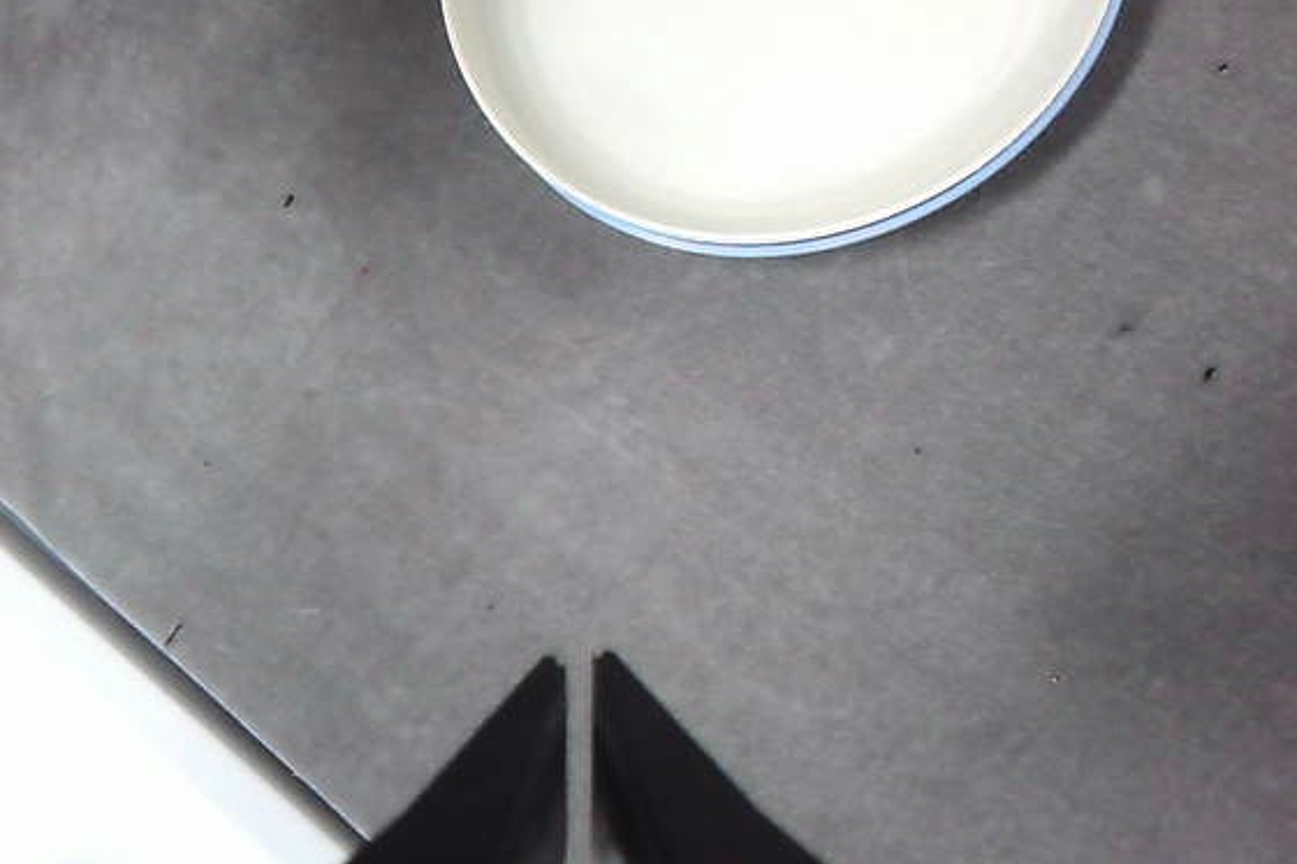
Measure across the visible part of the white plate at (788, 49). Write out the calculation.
True span ≈ 18.3 cm
Edge pixels: (462, 72), (1089, 72)
Span in the image = 1089 - 462 = 627 px
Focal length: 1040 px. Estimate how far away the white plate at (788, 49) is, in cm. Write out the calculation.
Distance from the camera = focal length * true span / span in the image = 1040 * 18.3 / 627 = 30.4 cm
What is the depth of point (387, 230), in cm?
36.7
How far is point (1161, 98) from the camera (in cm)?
30.4
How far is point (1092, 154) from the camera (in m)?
0.307
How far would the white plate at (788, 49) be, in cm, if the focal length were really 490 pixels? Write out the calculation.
Distance from the camera = focal length * true span / span in the image = 490 * 18.3 / 627 = 14.3 cm
